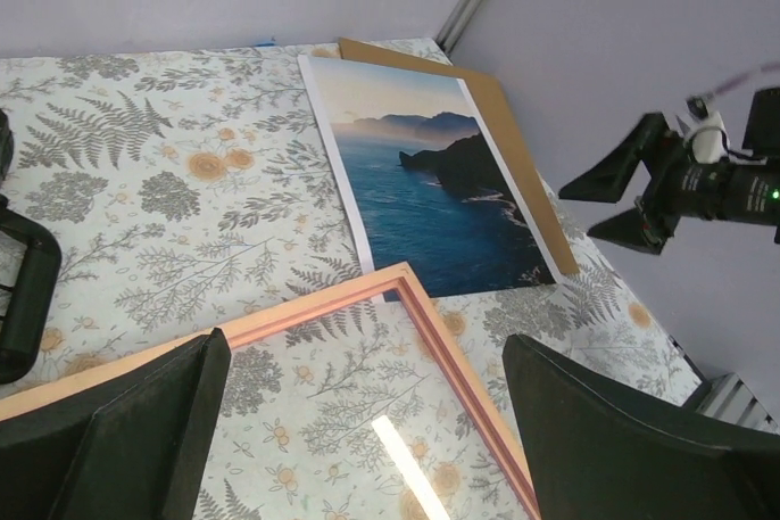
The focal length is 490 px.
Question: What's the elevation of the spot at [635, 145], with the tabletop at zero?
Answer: Its height is 212 millimetres.

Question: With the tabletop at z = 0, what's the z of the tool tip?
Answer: The tips are 304 millimetres up.

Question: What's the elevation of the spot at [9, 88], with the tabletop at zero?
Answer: It's 0 millimetres up.

